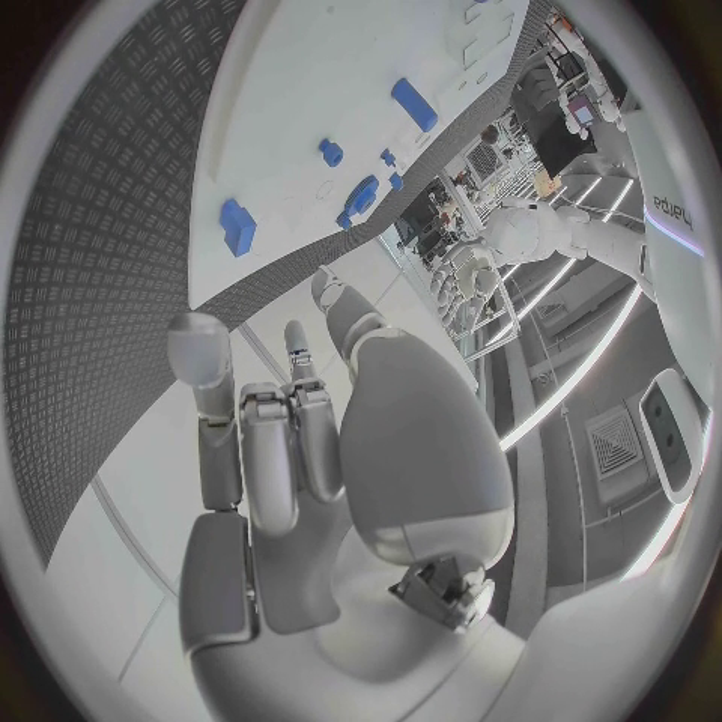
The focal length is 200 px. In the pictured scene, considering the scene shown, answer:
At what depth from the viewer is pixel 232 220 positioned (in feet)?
0.30

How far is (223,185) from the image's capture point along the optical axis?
78 mm

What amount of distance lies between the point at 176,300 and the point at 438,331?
1.27 m

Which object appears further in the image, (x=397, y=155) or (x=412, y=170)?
(x=412, y=170)

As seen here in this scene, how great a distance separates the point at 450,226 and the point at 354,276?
1.15m

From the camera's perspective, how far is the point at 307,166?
0.398 feet

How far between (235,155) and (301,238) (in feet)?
0.65

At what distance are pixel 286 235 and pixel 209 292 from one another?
0.10 m

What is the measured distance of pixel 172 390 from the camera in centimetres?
59.3

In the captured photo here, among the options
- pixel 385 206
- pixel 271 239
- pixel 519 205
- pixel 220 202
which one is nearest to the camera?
pixel 220 202

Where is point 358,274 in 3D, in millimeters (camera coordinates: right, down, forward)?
(26, -399, 1127)

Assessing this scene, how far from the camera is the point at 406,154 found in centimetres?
24.7

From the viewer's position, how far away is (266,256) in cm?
20.8

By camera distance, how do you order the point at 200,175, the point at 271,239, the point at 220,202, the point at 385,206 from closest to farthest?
1. the point at 200,175
2. the point at 220,202
3. the point at 271,239
4. the point at 385,206

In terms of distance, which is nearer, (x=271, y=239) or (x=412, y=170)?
(x=271, y=239)

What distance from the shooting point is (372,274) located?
116.6 cm

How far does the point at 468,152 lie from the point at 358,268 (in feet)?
8.28

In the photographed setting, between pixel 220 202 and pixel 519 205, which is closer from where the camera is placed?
pixel 220 202

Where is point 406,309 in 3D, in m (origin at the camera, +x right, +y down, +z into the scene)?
(0.324, -0.257, 1.210)

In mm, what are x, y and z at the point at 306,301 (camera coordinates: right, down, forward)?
(-245, -242, 997)

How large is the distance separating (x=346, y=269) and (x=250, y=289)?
91.4cm

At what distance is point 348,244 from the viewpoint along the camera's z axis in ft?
1.58

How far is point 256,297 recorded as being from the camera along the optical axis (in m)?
0.28
